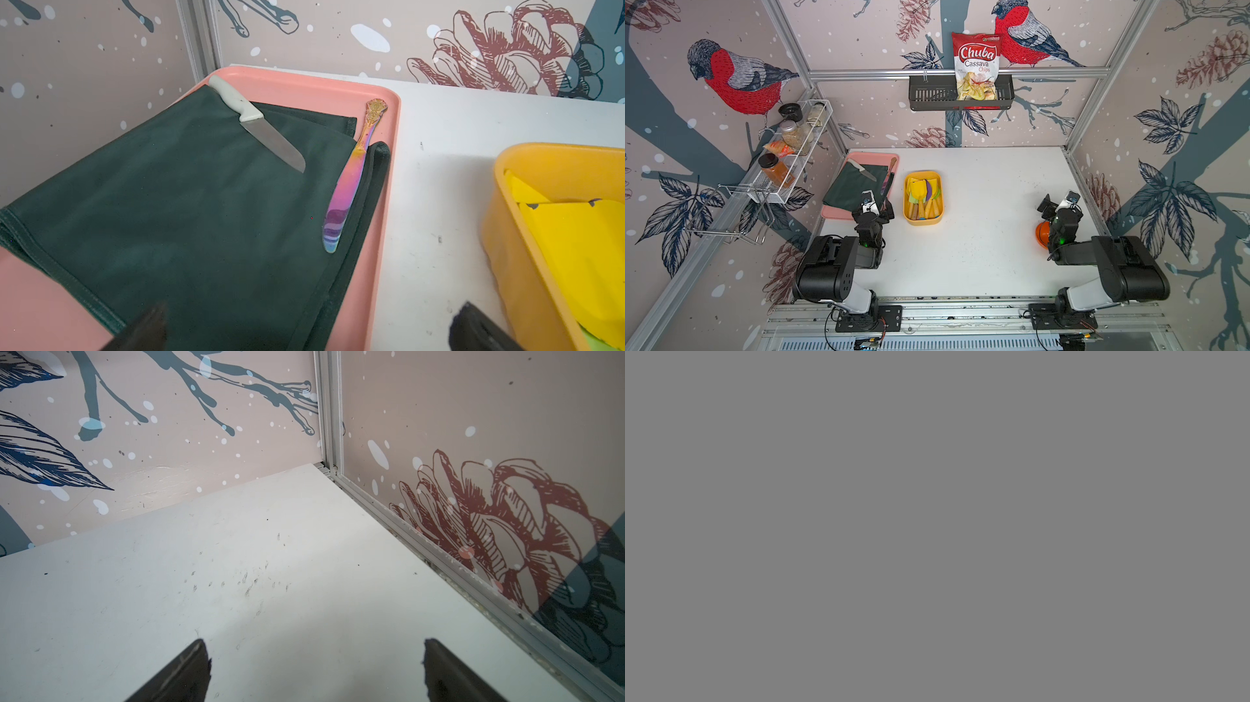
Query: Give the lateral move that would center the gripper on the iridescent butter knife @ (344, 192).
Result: About 0.029 m right, I think.
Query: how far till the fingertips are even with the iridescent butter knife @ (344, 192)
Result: Something like 0.157 m.
